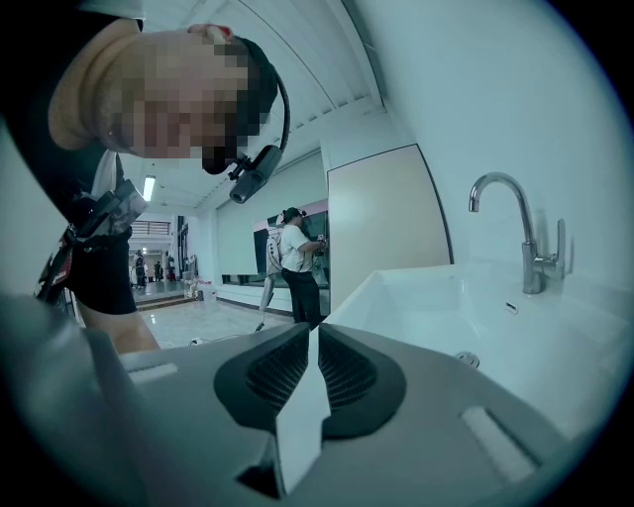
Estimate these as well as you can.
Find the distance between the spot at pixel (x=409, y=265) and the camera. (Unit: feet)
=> ~3 ft
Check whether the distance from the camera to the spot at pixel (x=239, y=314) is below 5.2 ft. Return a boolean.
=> False
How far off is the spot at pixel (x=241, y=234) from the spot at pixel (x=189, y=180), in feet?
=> ~6 ft
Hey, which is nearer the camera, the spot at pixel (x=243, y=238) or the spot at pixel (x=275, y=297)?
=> The spot at pixel (x=275, y=297)
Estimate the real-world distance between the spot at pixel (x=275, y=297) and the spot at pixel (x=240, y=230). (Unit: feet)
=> ~6 ft
